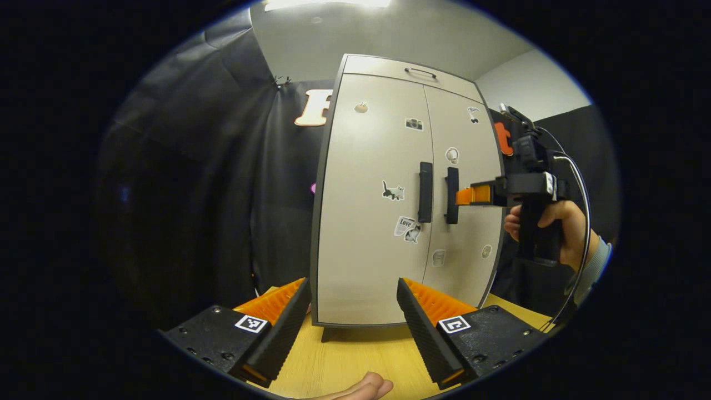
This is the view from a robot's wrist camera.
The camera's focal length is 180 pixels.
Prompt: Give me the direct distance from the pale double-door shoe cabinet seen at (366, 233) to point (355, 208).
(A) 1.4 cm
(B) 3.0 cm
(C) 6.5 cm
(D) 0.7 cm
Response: C

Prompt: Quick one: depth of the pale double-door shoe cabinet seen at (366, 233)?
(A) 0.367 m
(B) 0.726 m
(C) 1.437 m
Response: A

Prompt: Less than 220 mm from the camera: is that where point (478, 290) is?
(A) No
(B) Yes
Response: A

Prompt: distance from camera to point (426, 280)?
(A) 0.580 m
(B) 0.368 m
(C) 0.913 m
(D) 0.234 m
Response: B

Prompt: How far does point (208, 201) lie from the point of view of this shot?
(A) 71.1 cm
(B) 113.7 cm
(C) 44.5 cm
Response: C

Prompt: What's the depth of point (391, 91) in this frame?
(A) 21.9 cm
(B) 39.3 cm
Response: B

